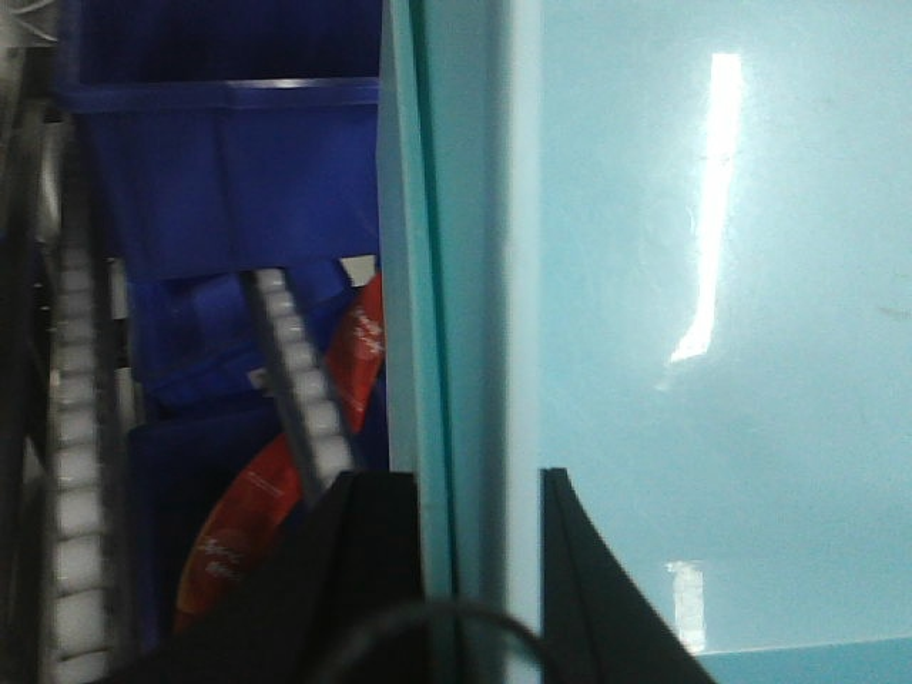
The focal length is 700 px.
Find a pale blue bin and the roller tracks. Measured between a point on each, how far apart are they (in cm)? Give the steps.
Pale blue bin: pixel (684, 285), depth ≈ 18.0 cm
Roller tracks: pixel (301, 386), depth ≈ 53.7 cm
Offset across the image ≈ 18.0 cm
Depth offset = 53.7 - 18.0 = 35.7 cm
Straight-line distance = sqrt(offset across the image^2 + depth offset^2) = sqrt(18.0^2 + 35.7^2) = 40.0 cm
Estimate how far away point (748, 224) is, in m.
0.188
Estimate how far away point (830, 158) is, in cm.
20.1
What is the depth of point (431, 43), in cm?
11.2
